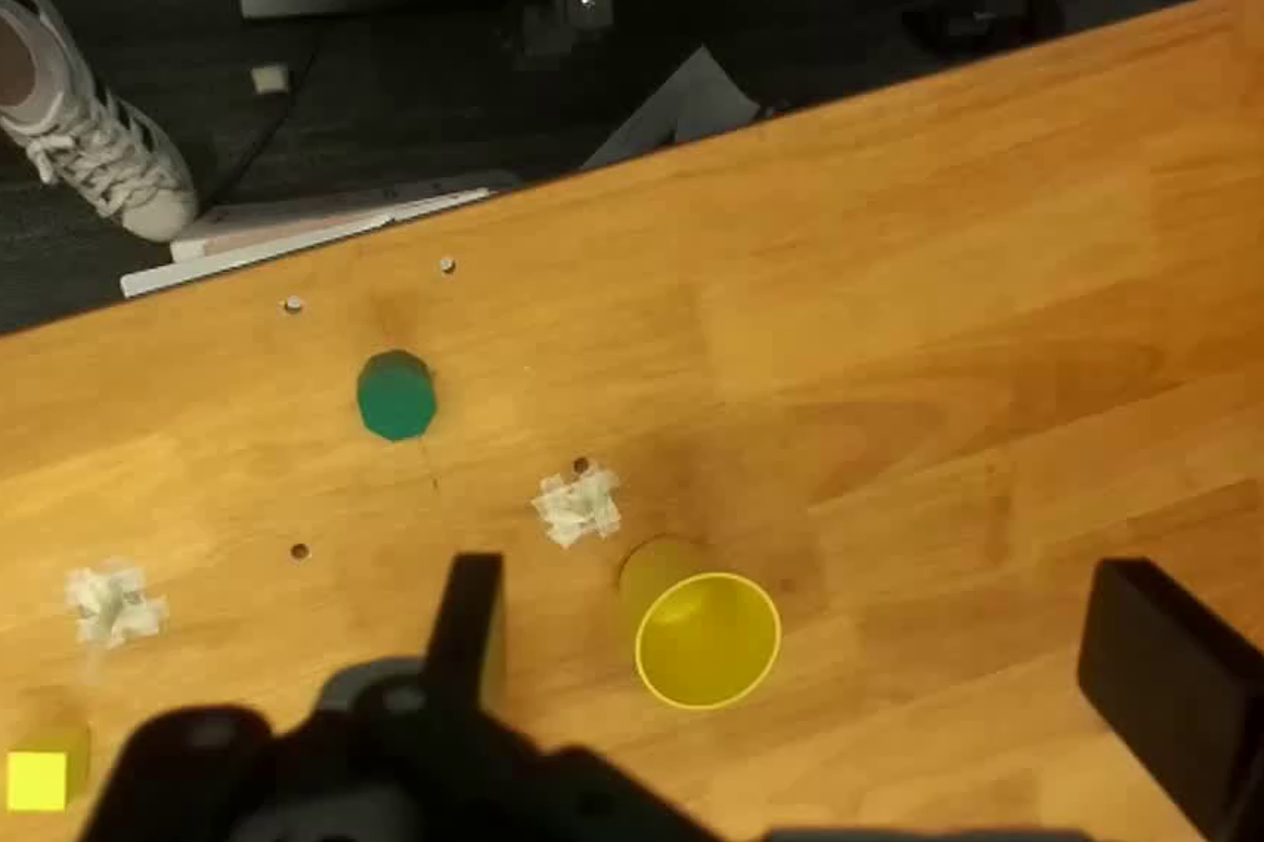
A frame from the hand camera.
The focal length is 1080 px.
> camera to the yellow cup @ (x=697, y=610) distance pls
63.6 centimeters
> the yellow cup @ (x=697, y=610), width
9.3 centimeters
